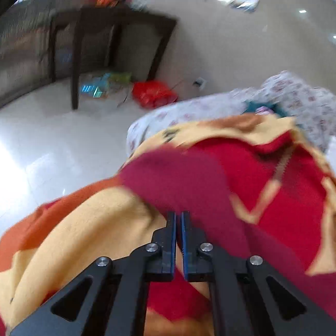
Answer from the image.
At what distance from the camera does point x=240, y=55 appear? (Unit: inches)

31.5in.

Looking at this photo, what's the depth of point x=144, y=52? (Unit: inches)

49.6in.

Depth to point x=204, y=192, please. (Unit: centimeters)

14.2cm.

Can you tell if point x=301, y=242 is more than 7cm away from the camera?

Yes.

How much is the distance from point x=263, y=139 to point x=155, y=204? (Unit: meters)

0.230m.

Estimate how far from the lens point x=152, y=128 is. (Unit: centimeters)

32.3cm.

